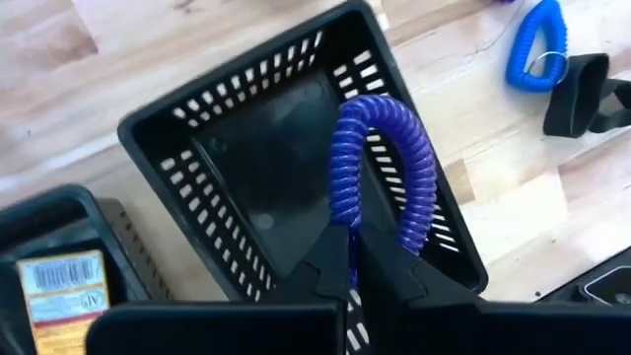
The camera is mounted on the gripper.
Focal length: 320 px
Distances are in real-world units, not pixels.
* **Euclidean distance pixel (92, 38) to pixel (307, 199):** 14 cm
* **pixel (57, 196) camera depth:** 12 cm
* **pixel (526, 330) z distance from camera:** 4 cm
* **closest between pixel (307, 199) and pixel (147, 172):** pixel (147, 172)
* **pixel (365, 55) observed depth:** 15 cm
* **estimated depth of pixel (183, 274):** 19 cm
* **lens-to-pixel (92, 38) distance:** 16 cm
